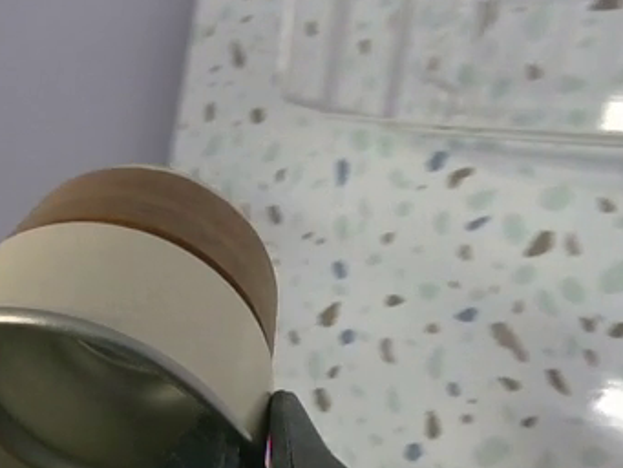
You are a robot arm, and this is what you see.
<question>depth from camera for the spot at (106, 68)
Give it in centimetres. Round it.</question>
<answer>72 centimetres or so.</answer>
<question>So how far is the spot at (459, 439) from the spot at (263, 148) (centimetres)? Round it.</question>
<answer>Looks like 30 centimetres.</answer>
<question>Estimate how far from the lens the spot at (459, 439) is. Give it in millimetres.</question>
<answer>It's 457 millimetres away.</answer>
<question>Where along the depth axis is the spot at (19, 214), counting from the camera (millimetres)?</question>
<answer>It's roughly 705 millimetres from the lens.</answer>
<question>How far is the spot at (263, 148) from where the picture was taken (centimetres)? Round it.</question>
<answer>That's 63 centimetres.</answer>
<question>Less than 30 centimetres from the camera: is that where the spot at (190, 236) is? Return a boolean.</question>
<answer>true</answer>
